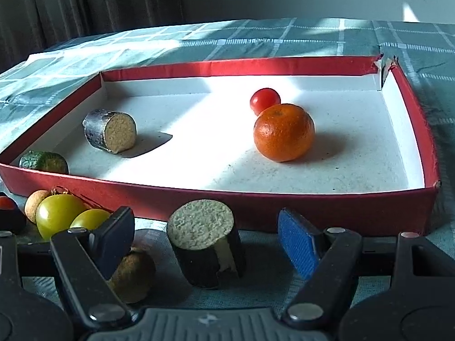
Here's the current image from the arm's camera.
**Question:** If the photo were mistakenly rotated 180 degrees and then flipped left-to-right, which side of centre would the tomato seen at (58, 211) be on, left or right?
**Answer:** left

**Question:** From the camera's viewpoint, on which side of the tangerine seen at (284, 131) is the tomato seen at (58, 211) located: right or left?
**Answer:** left

